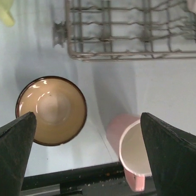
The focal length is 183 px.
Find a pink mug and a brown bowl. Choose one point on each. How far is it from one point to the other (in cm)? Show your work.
Pink mug: pixel (129, 149), depth ≈ 32.4 cm
Brown bowl: pixel (51, 110), depth ≈ 34.2 cm
Gap across the image ≈ 15.7 cm
Depth gap = 34.2 - 32.4 = 1.8 cm
Total distance = √(gap across the image² + depth gap²) = √(15.7² + 1.8²) = 15.8 cm
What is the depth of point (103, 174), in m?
0.372
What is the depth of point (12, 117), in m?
0.336
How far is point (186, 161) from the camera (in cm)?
7.9
